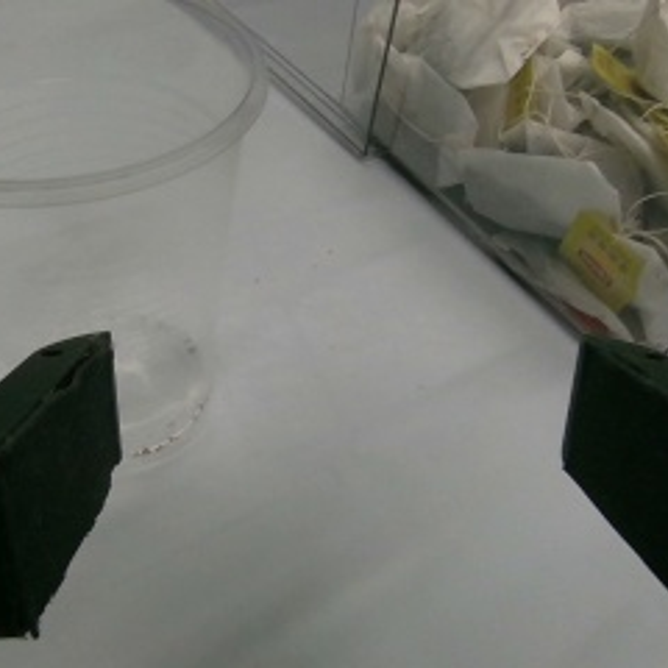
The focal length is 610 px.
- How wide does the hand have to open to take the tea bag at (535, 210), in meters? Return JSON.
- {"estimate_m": 0.025}
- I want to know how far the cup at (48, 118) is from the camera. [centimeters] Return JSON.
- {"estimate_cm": 13.4}
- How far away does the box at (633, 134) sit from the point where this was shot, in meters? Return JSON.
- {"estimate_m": 0.168}
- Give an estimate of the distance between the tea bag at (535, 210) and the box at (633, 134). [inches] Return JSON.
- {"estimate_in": 1.3}
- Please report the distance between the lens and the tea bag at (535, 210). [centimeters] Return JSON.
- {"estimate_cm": 19.3}
